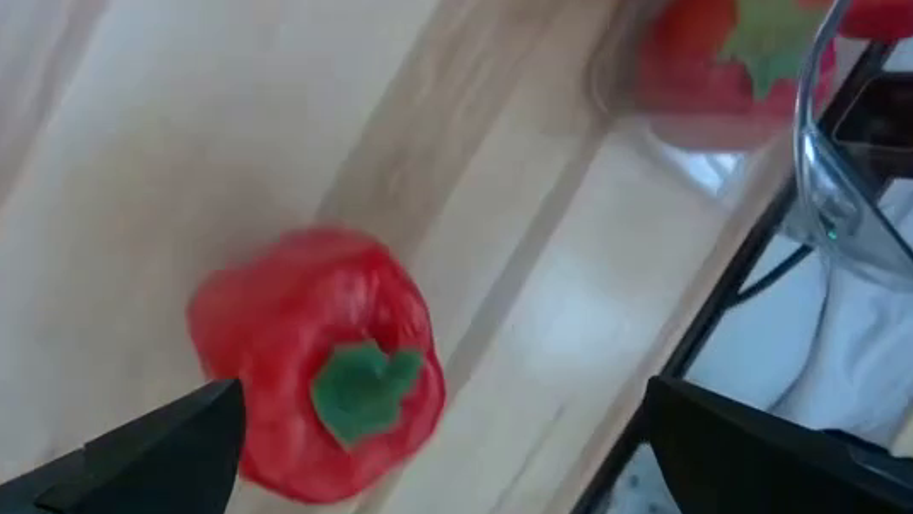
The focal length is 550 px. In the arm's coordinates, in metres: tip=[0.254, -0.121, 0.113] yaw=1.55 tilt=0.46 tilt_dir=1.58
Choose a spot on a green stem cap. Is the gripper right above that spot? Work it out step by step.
Green stem cap: at (359, 398)
Where the gripper would land: (351, 327)
Error right in the image ~ -0.001 m
Error up in the image ~ -0.018 m
Image right, in the arm's axes = (cos(yaw), sin(yaw)) = (cos(1.55), sin(1.55)) = (0.021, 1.000)
Image up, in the arm's axes = (-sin(yaw), cos(yaw)) = (-1.000, 0.021)
Move = error right * image right + error up * image up = -0.001 * (0.021, 1.000) + (-0.018) * (-1.000, 0.021) = (0.018, -0.001) m
New position = tip + move = (0.254, -0.121) + (0.018, -0.001) = (0.272, -0.122) m
Distance to move = sqrt(0.018**2 + (-0.001)**2) = 0.018 m
Lined up (within 0.02 m)? 0.018 < 0.02, so yes
